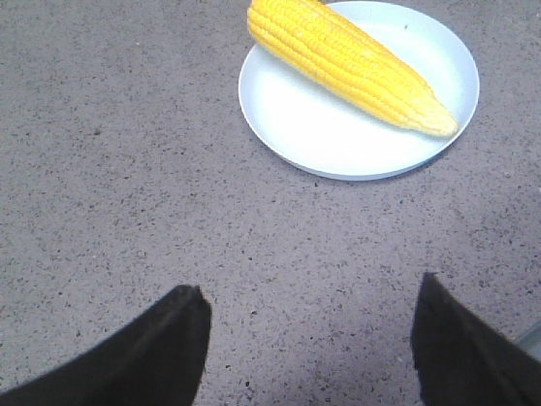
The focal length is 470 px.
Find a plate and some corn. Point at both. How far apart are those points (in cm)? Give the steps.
Plate: pixel (317, 131), depth ≈ 36.4 cm
Corn: pixel (304, 33), depth ≈ 34.6 cm
Gap in the image plane ≈ 6.8 cm
Depth gap = 36.4 − 34.6 = 1.8 cm
Straight-line distance = √(gap in the image plane² + depth gap²) = √(6.8² + 1.8²) = 7.0 cm
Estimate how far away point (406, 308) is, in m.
0.29
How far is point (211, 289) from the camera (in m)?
0.31
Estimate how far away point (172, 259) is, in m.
0.32
